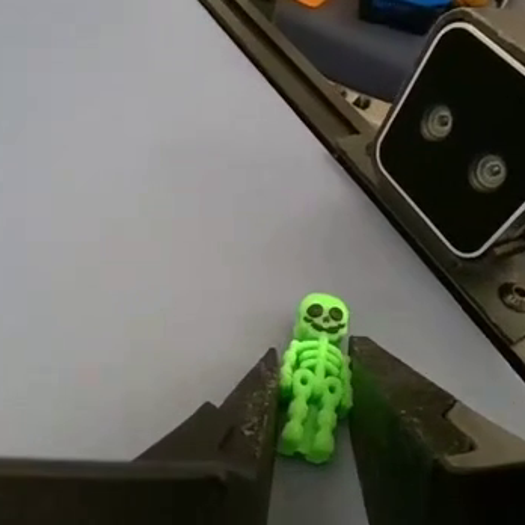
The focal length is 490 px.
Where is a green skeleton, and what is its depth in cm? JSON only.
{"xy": [316, 374], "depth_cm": 9.5}
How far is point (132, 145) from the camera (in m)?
0.140
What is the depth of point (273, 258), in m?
0.126
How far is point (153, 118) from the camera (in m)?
0.148
